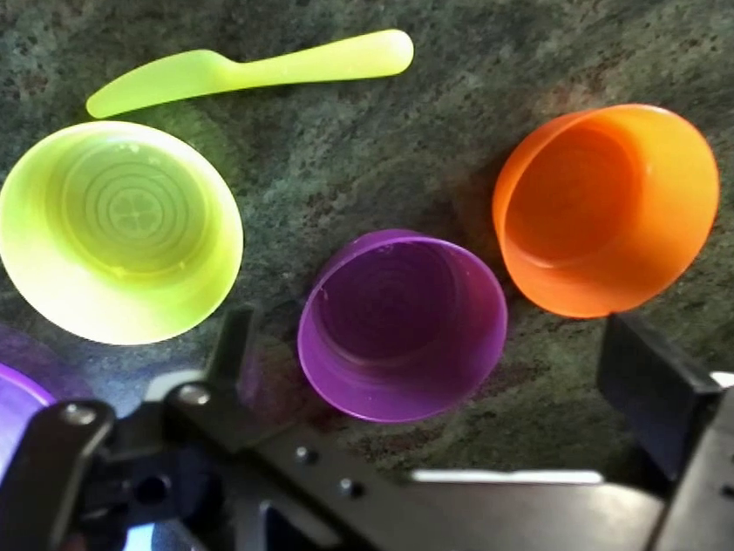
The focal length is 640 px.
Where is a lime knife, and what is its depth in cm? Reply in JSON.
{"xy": [191, 74], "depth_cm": 32.8}
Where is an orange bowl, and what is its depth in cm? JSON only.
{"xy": [605, 200], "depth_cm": 38.4}
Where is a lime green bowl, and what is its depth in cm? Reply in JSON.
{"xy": [117, 214], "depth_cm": 36.0}
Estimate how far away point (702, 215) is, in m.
0.355
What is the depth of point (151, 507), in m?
0.114
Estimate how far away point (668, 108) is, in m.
0.367
